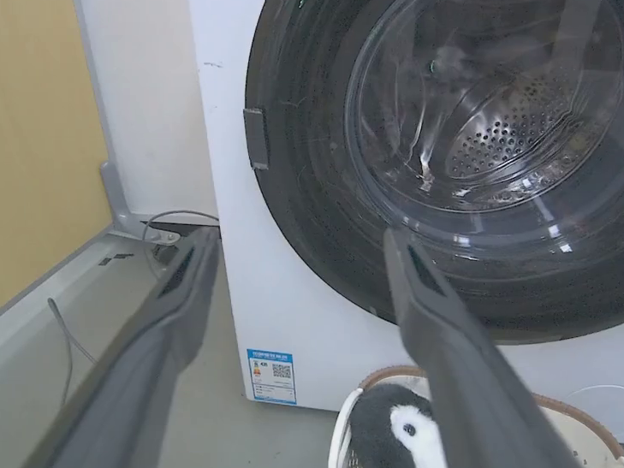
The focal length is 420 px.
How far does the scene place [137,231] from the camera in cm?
117.7

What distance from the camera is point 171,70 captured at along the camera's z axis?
3.292ft

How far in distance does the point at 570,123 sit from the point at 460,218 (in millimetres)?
153

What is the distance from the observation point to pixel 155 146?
1116 mm

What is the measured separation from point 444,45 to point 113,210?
40.40 inches

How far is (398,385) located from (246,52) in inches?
16.95

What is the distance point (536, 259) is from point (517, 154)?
118mm

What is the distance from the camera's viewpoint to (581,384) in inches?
21.40

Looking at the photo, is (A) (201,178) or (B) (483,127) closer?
(B) (483,127)

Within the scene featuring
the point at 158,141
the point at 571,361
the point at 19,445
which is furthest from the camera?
the point at 158,141

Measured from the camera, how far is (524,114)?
17.19 inches

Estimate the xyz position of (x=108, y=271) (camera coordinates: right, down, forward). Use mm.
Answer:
(-542, 101, 1111)

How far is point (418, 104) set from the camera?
0.448m

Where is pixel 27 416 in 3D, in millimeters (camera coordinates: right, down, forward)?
(-494, 318, 721)

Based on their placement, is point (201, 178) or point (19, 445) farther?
point (201, 178)

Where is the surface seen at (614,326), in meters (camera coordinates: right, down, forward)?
(0.325, 0.100, 0.445)

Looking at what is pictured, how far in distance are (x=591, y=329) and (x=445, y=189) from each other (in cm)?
21.7

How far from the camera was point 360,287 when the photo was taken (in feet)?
1.608

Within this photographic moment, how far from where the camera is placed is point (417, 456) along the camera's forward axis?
1.503 ft

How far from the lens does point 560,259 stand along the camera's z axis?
44.1cm

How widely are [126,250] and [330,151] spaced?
0.945 metres

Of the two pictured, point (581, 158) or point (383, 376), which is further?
point (383, 376)

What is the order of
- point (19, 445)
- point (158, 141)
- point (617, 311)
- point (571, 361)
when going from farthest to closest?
point (158, 141), point (19, 445), point (571, 361), point (617, 311)
